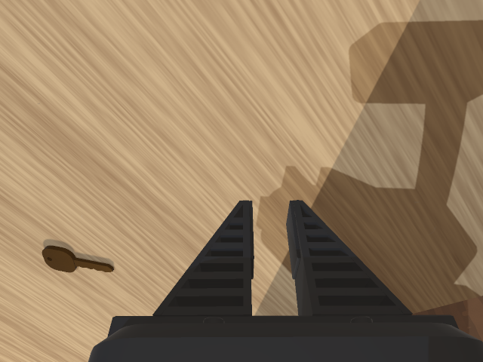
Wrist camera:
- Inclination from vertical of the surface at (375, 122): 90°
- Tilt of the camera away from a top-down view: 36°
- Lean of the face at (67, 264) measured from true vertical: 90°
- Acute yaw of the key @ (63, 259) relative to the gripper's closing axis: 6°
